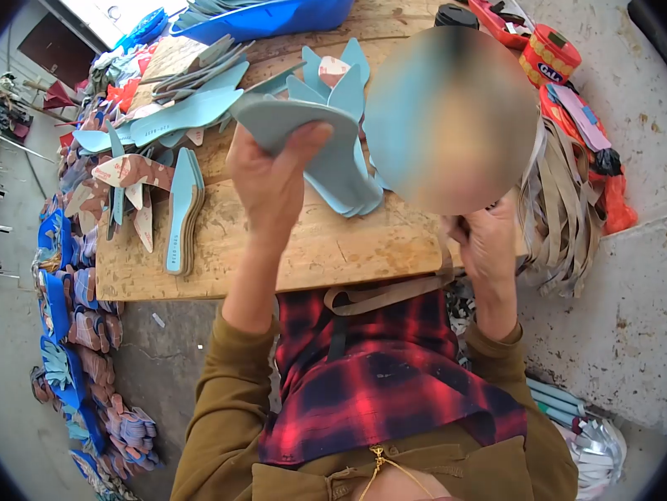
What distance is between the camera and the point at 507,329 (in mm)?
240

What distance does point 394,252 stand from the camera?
42.4 centimetres

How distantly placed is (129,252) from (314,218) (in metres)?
0.497

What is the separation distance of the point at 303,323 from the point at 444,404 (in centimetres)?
34.4

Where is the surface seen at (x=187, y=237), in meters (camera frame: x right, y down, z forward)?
(-0.293, -0.025, 0.455)

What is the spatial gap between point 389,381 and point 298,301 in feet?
0.991

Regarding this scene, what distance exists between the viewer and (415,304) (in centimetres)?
48.1

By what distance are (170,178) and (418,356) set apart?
56.3 cm

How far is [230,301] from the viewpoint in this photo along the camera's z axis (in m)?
0.256

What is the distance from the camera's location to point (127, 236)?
51.4cm

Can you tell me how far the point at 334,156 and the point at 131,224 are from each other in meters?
0.613

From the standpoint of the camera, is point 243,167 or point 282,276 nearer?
point 243,167

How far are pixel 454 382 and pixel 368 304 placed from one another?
11.51 inches

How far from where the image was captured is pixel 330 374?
0.840 ft

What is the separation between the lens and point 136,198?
1.356 feet

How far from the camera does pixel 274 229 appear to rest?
0.209 m

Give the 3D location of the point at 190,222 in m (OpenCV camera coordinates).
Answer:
(-0.291, -0.056, 0.463)

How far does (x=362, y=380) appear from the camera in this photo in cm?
22.5

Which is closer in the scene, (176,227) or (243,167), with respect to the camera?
(243,167)

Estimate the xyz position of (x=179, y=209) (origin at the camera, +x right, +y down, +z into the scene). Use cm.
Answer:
(-31.7, -8.5, 45.5)
